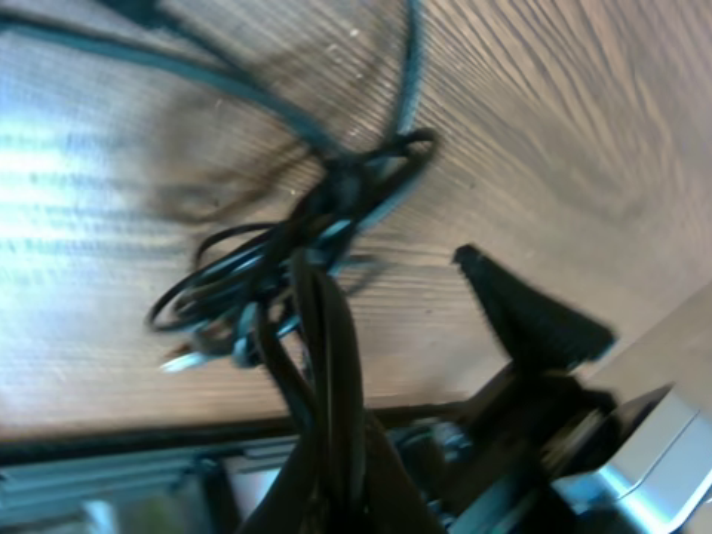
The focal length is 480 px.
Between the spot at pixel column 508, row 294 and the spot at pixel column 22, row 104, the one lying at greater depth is the spot at pixel column 508, row 294.
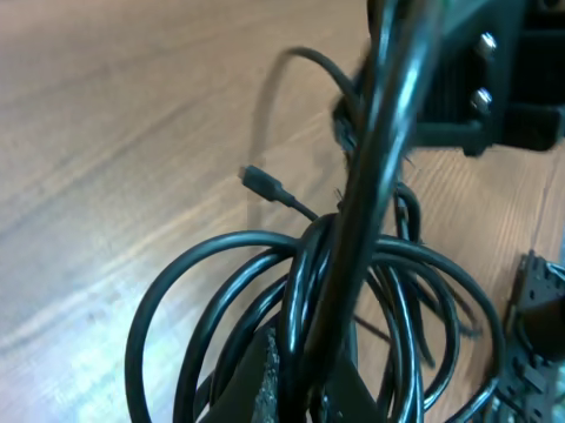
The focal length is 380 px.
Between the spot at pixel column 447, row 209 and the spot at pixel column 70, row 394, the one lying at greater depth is the spot at pixel column 447, row 209.
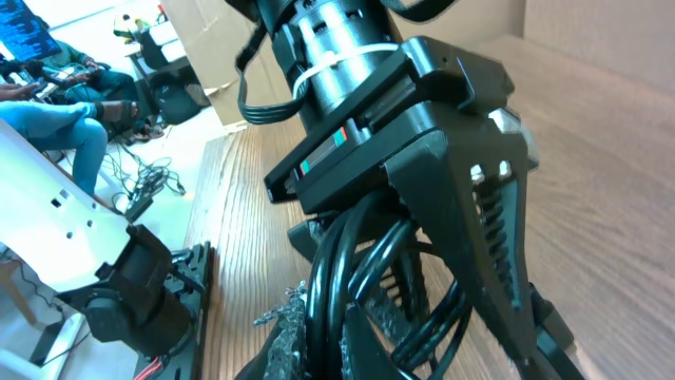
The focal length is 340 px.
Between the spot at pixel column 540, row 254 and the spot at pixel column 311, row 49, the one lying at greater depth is the spot at pixel column 540, row 254.
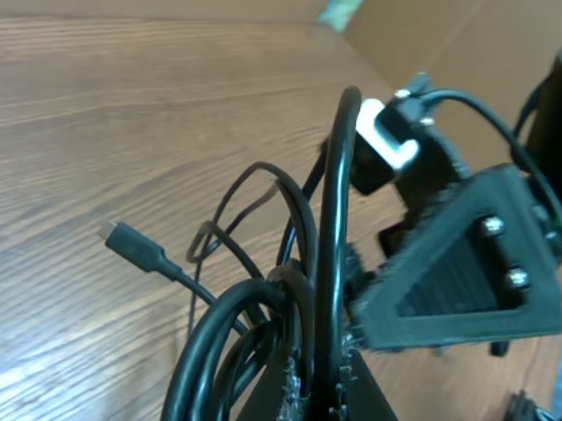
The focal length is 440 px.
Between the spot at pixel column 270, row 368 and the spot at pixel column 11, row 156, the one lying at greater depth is the spot at pixel column 11, row 156.
